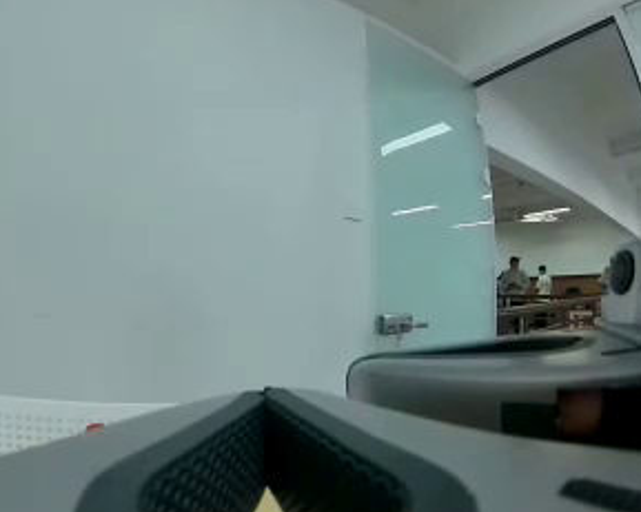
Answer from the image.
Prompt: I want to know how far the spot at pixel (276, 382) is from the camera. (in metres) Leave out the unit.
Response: 1.1

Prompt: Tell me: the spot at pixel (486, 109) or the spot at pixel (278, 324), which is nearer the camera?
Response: spot at pixel (278, 324)

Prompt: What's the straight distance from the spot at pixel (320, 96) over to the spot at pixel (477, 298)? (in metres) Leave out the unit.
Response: 1.3

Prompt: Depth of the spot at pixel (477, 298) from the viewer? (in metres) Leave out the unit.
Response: 1.7

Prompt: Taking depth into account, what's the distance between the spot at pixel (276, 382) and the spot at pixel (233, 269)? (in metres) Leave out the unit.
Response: 0.4

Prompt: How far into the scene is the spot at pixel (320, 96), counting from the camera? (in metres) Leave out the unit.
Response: 1.3

